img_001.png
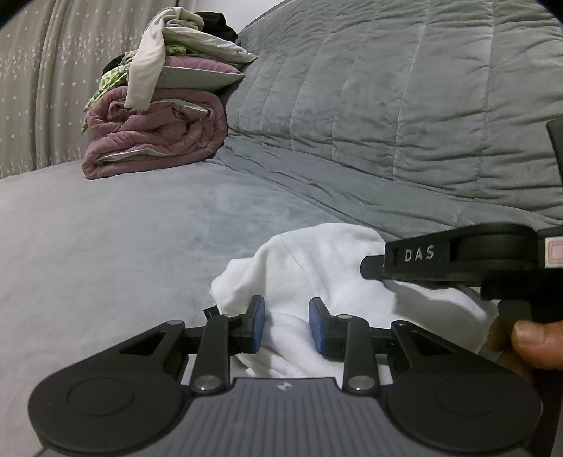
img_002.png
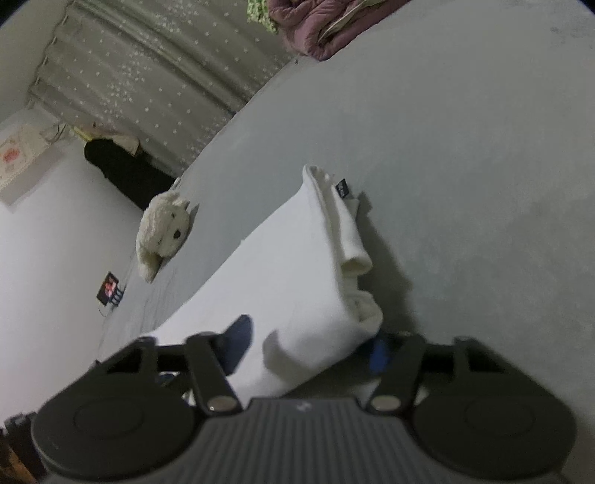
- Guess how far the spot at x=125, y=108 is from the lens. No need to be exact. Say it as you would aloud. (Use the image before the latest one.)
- Sixty-eight centimetres
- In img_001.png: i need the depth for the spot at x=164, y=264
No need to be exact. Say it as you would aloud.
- Twenty-seven centimetres
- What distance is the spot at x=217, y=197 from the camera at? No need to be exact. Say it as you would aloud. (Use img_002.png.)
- Fifty-six centimetres
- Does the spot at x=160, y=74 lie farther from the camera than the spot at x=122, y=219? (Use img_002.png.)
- No
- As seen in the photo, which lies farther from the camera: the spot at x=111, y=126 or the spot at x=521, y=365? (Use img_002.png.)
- The spot at x=111, y=126
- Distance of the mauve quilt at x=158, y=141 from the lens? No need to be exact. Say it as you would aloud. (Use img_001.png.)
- Seventy-eight centimetres
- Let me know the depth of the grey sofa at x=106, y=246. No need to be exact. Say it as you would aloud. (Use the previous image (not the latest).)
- Twenty-nine centimetres
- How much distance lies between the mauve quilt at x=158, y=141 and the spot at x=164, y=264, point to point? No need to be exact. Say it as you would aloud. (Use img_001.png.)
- Sixty-nine centimetres
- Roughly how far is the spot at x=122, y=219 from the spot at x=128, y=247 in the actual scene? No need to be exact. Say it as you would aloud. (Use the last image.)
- Thirty-five centimetres
